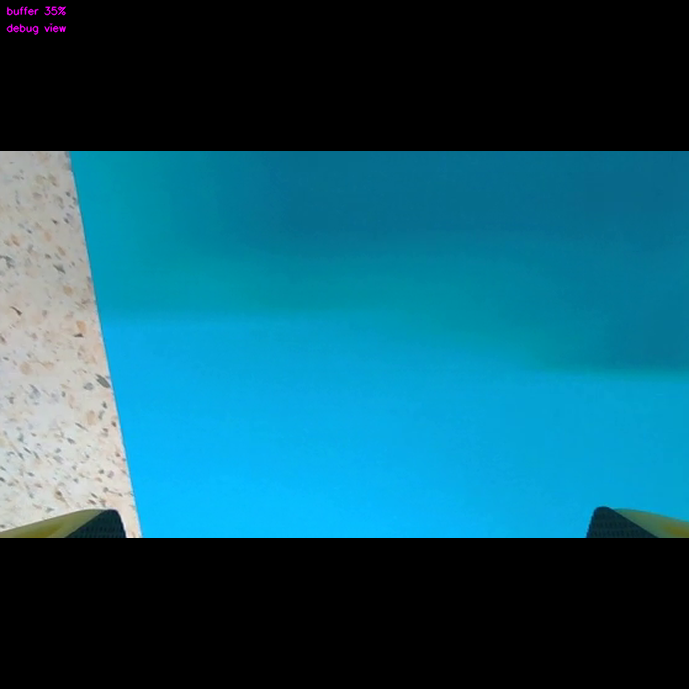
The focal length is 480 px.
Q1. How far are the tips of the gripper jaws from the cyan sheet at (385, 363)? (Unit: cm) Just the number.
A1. 5.3

